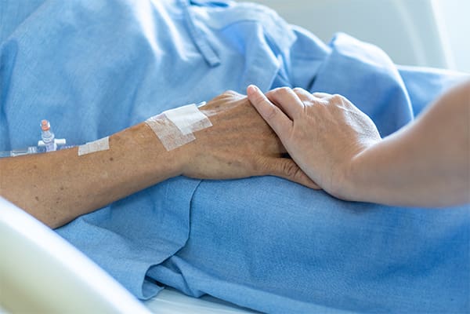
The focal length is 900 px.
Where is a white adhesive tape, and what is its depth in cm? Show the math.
Pixel: (178, 125)
Edges: (153, 132), (207, 118)
Apparent span = sqrt((207 - 153)^2 + (132 - 118)^2) = 56 px
Actual span ≈ 5.7 cm
Depth = focal length * actual span / apparent span = 900 * 5.7 / 56 = 91.6 cm
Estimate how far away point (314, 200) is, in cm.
84.9
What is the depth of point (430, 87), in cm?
103.3
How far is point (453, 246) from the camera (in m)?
0.811
